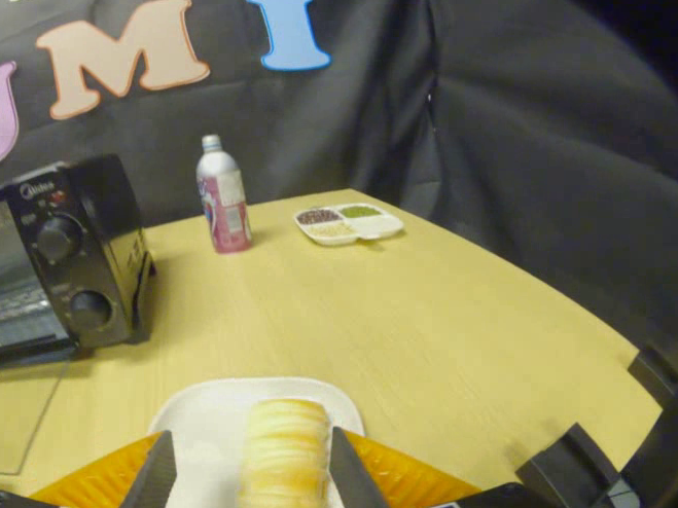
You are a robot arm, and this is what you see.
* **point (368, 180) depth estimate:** 0.866 metres
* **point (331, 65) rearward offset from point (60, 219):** 0.508 metres
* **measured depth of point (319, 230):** 0.523 metres
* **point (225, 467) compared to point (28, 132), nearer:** Point (225, 467)
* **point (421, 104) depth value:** 0.829 metres
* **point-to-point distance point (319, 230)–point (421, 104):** 0.600 metres
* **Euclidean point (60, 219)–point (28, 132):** 0.630 metres
